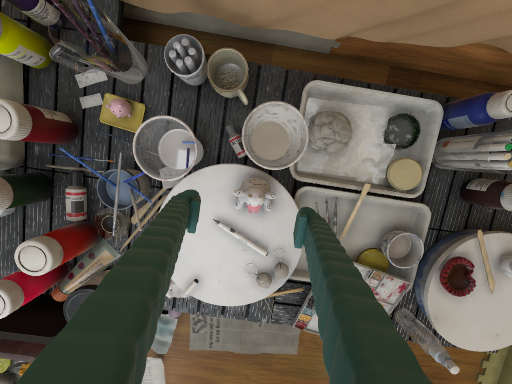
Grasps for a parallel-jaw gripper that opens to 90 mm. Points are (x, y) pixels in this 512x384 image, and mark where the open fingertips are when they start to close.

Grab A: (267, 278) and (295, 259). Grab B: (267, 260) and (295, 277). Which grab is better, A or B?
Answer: B

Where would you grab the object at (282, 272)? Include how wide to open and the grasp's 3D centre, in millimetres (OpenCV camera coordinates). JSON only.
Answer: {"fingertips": [[269, 264], [291, 275]], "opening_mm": 52, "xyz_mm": [49, 156, 478]}

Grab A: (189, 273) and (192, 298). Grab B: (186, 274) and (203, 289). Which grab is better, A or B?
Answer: B

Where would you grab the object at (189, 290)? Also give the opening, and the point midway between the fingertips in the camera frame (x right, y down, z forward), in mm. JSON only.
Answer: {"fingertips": [[185, 279], [198, 290]], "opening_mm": 35, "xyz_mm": [-129, 188, 482]}

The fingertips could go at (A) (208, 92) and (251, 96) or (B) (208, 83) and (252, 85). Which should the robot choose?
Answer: A

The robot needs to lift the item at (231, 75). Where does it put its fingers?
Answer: [[210, 90], [252, 75]]

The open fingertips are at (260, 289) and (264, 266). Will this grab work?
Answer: Yes

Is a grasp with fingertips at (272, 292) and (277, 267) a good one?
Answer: No

